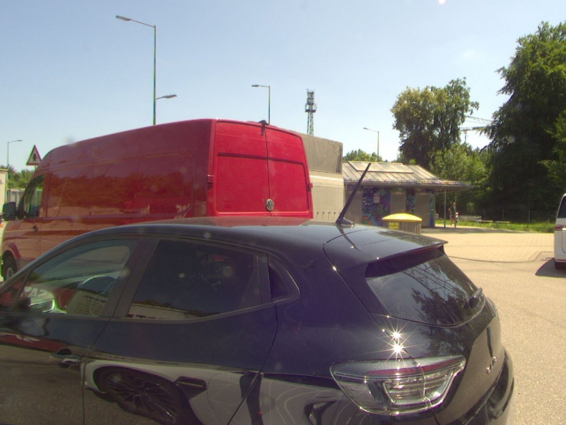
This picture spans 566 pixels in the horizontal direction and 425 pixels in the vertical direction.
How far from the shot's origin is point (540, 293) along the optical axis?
24.6ft

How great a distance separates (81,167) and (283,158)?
10.8ft

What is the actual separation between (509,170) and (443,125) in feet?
49.0

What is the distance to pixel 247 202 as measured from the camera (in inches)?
211

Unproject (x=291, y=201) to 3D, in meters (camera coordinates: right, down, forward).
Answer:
(0.12, -0.14, 5.90)

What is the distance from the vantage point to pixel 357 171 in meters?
29.7

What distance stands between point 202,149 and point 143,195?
120 cm

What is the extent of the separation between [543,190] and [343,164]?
44.3m

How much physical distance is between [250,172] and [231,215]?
1.88 ft

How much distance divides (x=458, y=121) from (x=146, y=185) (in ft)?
212

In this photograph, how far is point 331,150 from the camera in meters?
9.19

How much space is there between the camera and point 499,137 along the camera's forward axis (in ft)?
158

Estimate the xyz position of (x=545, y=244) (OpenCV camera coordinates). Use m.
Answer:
(10.75, 1.28, 17.05)

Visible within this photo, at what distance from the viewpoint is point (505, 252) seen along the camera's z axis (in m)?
14.6

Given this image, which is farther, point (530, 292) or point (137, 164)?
point (530, 292)

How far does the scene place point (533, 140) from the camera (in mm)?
46682

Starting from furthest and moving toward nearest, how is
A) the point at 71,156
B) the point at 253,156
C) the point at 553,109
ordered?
the point at 553,109
the point at 71,156
the point at 253,156

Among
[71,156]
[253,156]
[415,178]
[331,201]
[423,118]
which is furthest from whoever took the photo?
[423,118]

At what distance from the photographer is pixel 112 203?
6.37 m

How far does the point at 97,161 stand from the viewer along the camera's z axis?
6.80 m

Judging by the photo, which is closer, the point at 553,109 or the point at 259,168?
the point at 259,168

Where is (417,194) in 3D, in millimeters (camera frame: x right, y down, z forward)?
(9128, -1176, 29215)

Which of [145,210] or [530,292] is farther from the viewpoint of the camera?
[530,292]
